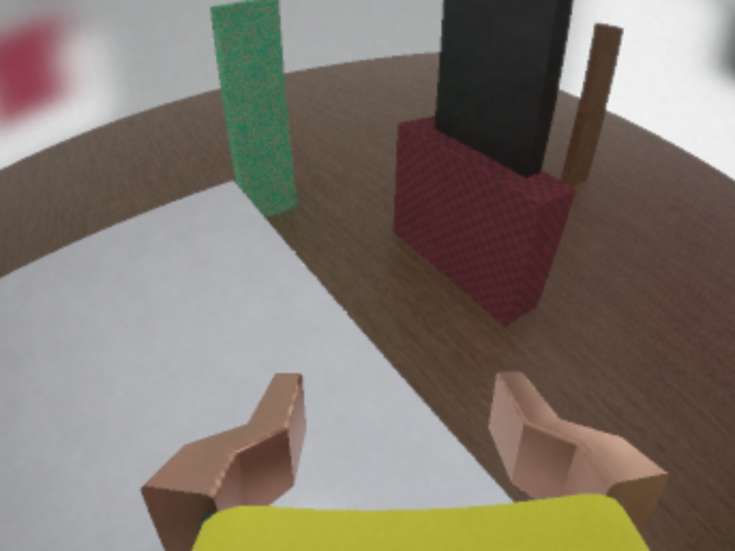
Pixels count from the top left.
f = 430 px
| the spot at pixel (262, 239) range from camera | 625 mm |
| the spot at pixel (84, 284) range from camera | 554 mm |
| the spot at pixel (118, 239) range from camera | 637 mm |
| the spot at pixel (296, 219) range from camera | 2175 mm |
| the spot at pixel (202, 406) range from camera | 409 mm |
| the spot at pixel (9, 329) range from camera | 482 mm |
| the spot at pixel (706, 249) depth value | 2066 mm |
